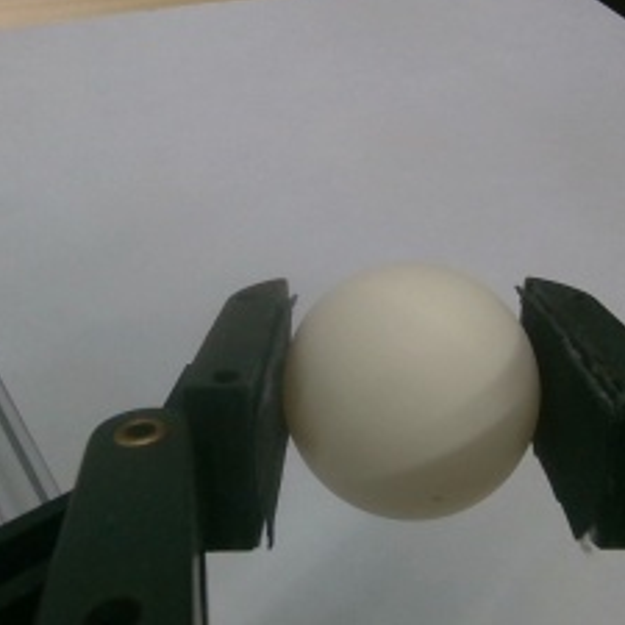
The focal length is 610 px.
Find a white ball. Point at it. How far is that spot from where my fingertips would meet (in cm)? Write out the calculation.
Where the fingertips would meet: pixel (398, 332), depth ≈ 11.4 cm
White ball: pixel (412, 387), depth ≈ 6.9 cm
Forward = object depth − fingertip depth = 6.9 − 11.4 = -4.5 cm
Right of the fingertips ≈ -0.2 cm
Down from the fingertips ≈ 0.3 cm
Distance = √(forward² + right² + down²) = √((-4.5)² + (-0.2)² + 0.3²) = 4.5 cm
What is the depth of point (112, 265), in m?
0.230
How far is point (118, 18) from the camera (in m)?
0.333
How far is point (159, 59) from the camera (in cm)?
32.0
